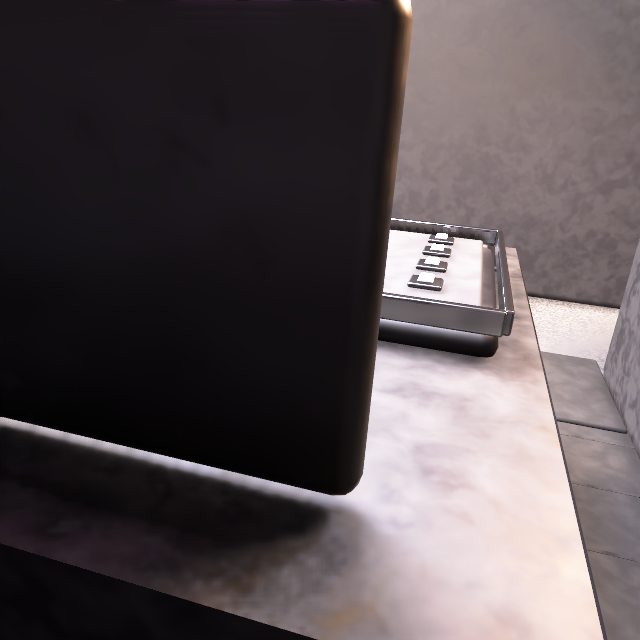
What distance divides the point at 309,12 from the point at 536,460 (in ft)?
0.99

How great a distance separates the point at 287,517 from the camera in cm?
30.2

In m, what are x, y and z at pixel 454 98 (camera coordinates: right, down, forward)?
(0.486, -0.800, 1.991)

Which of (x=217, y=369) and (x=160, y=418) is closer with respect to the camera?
(x=217, y=369)

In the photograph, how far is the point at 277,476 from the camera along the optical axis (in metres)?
0.30

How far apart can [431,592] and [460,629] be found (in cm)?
2.1

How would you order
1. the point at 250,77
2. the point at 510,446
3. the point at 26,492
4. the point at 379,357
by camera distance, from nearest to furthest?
the point at 250,77
the point at 26,492
the point at 510,446
the point at 379,357

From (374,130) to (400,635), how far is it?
21.5cm

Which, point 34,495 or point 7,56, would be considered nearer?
point 7,56

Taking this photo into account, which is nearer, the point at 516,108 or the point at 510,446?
the point at 510,446

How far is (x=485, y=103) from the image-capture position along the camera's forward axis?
1.97m

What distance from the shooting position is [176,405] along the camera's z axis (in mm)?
302

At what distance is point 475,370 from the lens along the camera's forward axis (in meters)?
0.49

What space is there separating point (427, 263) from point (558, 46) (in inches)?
64.06

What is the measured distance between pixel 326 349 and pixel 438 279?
355 millimetres

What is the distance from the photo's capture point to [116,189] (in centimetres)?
26.8

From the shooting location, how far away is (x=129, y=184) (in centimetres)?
26.5

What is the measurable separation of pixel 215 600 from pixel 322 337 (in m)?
0.13

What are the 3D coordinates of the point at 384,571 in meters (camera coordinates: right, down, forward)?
(0.032, 0.124, 0.271)

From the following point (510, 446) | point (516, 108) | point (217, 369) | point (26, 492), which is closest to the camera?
point (217, 369)

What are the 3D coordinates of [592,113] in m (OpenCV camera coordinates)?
(0.934, -0.708, 1.889)

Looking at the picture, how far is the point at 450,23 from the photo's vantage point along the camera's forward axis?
6.284 feet

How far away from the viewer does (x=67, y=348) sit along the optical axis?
310 millimetres
